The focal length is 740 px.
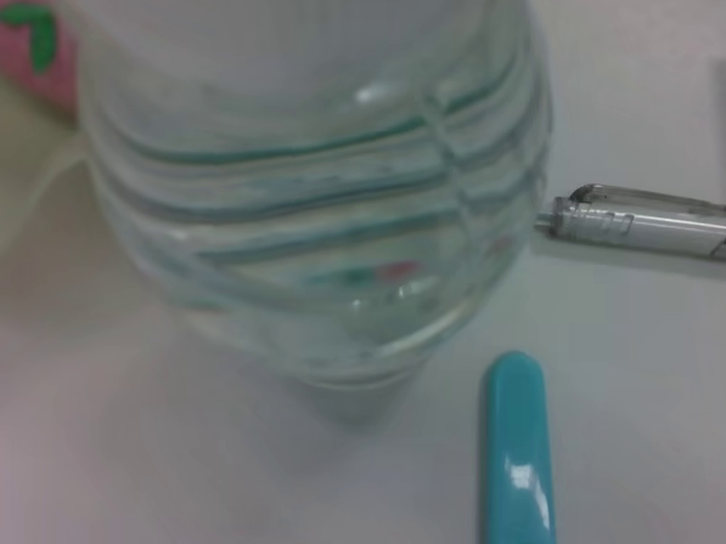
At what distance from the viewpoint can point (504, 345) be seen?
20.7 centimetres

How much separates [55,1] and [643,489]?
0.622ft

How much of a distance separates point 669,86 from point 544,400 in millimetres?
100

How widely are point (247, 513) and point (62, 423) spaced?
0.057 m

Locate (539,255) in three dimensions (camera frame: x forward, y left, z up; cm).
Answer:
(21.1, -5.0, 0.5)

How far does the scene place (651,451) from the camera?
0.658 feet

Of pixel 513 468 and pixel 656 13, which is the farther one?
pixel 656 13

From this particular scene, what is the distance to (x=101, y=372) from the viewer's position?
0.680 feet

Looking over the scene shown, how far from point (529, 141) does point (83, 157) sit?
4.95 inches

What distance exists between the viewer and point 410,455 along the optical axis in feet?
0.661

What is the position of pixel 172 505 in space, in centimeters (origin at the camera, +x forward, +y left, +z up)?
(20.0, 5.1, -6.3)

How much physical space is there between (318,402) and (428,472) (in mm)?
35

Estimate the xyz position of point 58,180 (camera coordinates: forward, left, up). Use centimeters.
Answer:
(21.7, 8.9, 2.7)

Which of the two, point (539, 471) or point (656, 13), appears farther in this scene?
point (656, 13)

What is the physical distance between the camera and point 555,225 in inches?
8.18

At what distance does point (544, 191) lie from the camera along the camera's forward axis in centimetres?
21.4

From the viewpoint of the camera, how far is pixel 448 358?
206mm

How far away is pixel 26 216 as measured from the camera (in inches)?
8.44

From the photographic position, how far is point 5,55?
0.179m

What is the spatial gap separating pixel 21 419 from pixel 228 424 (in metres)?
0.057
